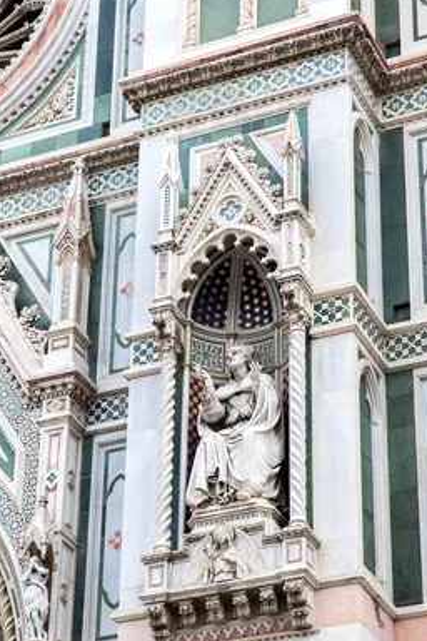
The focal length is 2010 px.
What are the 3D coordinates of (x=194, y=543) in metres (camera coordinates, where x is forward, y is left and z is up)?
(14.92, 0.14, -1.66)

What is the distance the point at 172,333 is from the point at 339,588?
2.63 m

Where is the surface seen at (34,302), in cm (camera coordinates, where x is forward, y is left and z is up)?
(1818, 162, 16)

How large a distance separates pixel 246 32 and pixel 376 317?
2972 millimetres

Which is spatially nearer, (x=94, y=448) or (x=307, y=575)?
(x=307, y=575)

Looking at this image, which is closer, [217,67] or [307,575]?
[307,575]

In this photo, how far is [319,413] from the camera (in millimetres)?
15186

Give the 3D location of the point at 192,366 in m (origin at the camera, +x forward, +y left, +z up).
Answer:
(15.93, 0.17, -0.36)

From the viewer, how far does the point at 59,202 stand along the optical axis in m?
18.7

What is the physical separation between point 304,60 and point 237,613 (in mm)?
4976

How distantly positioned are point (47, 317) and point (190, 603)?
417cm

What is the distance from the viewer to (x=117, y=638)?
15617 millimetres

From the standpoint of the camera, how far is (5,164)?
63.3ft

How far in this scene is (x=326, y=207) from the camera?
633 inches

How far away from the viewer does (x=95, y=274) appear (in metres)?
18.0

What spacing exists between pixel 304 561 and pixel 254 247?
286 centimetres

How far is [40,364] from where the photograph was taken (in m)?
17.4

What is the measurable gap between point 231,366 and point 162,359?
0.55m

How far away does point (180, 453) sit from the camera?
15.5 m

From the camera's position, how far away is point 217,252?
16216mm
